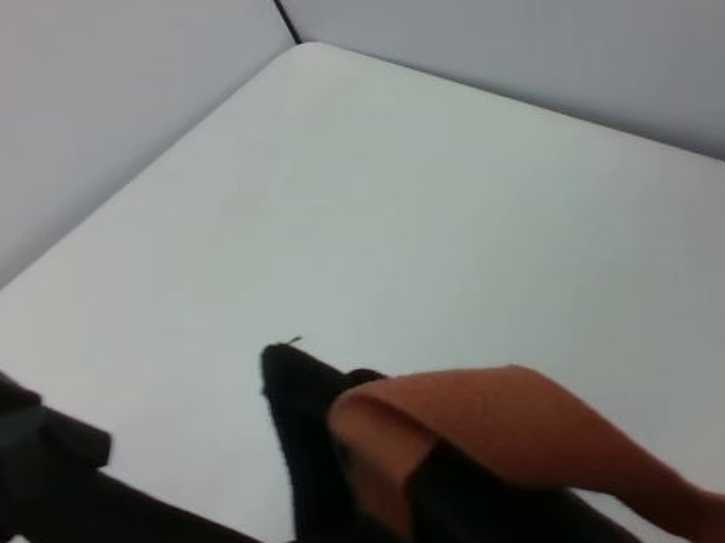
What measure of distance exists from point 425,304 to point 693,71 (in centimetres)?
17.9

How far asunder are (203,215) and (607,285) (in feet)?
0.966

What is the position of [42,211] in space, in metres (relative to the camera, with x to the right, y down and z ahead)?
(-0.228, -0.043, 0.745)

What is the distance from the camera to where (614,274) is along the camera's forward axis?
1.638 ft

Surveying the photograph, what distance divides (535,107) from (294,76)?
0.215 meters

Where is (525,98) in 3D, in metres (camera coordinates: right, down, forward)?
(0.101, -0.108, 0.631)

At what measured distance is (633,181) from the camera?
53.9 cm

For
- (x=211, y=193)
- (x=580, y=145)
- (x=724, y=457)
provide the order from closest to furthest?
(x=724, y=457)
(x=580, y=145)
(x=211, y=193)

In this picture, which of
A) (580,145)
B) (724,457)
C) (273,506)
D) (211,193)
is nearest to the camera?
(724,457)

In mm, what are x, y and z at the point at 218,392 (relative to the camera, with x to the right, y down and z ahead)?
(-78, 65, 556)

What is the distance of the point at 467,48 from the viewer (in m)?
0.636

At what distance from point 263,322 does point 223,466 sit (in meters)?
0.094

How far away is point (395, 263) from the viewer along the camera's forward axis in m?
0.570

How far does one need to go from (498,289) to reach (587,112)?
137 mm

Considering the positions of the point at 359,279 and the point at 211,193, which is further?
the point at 211,193

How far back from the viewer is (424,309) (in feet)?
1.761

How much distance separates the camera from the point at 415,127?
655 mm

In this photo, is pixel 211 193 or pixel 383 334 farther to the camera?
pixel 211 193

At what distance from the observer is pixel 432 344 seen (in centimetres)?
51.6

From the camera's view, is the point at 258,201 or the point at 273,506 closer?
the point at 273,506

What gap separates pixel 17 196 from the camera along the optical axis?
0.729 m

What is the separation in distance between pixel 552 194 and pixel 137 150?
35.3cm

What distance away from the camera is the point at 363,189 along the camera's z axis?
0.629 m
